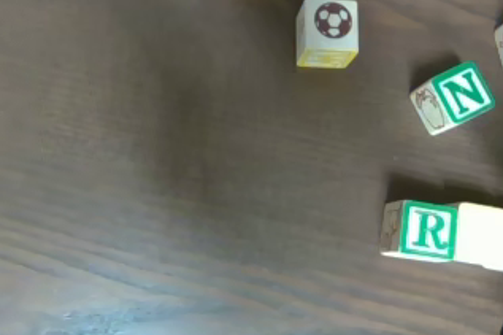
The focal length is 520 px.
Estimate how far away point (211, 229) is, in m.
0.287
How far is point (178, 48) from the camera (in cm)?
30.5
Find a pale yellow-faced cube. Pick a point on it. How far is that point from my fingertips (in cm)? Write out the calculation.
Where the fingertips would meet: pixel (239, 326), depth ≈ 9.5 cm
Pale yellow-faced cube: pixel (327, 16), depth ≈ 28.3 cm
Ahead = object depth − fingertip depth = 28.3 − 9.5 = 18.8 cm
Right of the fingertips ≈ 4.6 cm
Down from the fingertips ≈ -10.3 cm
Distance = √(ahead² + right² + down²) = √(18.8² + 4.6² + (-10.3)²) = 21.9 cm
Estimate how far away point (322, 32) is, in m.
0.281
